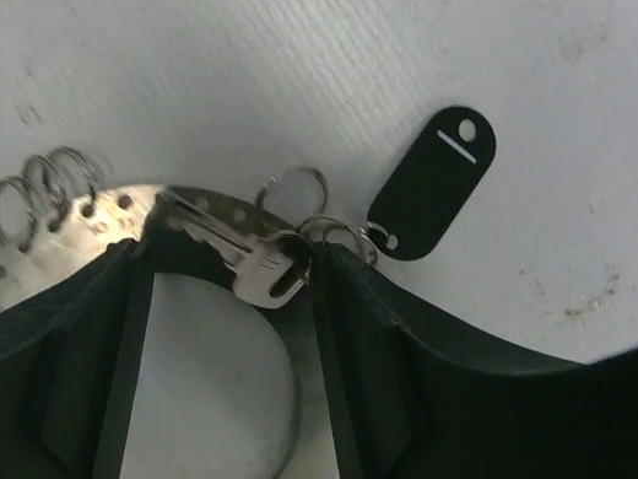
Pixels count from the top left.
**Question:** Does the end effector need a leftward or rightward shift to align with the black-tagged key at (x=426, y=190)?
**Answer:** right

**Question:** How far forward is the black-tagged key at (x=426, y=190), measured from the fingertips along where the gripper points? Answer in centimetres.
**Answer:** 1.3

